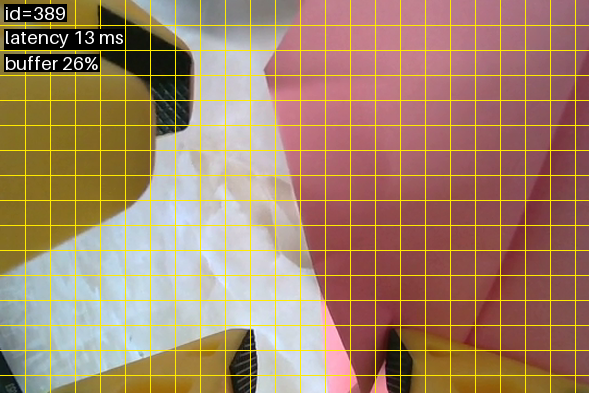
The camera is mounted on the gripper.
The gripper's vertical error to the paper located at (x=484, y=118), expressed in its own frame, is 0.051 m up.
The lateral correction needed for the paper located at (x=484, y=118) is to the right.
